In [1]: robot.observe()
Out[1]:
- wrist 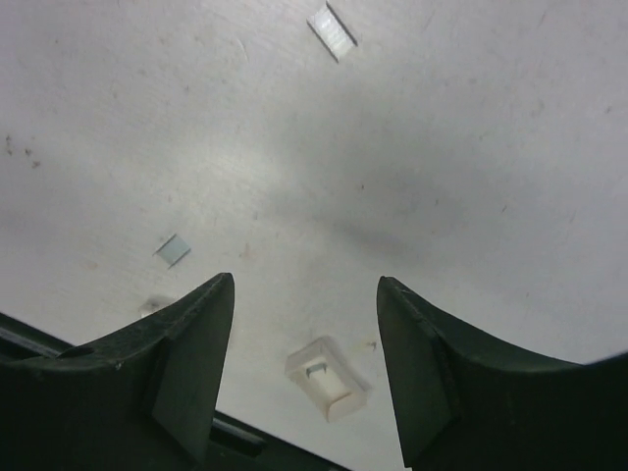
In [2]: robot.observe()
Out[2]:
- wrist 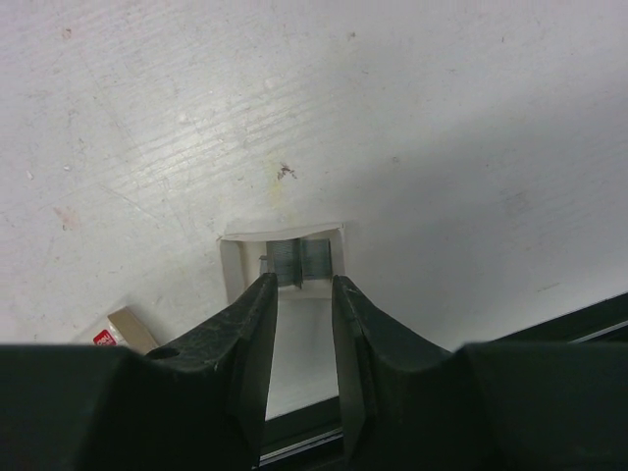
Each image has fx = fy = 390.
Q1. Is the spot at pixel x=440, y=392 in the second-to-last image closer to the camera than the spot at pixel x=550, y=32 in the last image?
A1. yes

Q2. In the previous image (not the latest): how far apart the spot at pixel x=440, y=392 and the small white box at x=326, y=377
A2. 193 mm

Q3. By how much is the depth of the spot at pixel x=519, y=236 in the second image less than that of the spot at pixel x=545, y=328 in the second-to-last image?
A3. 74 mm

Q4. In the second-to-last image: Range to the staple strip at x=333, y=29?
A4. 186 mm

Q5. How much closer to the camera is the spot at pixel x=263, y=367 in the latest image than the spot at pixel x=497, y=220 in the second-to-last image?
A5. 109 mm

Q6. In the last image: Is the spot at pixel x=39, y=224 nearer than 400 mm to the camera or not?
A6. yes

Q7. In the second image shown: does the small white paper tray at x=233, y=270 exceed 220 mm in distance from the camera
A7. no

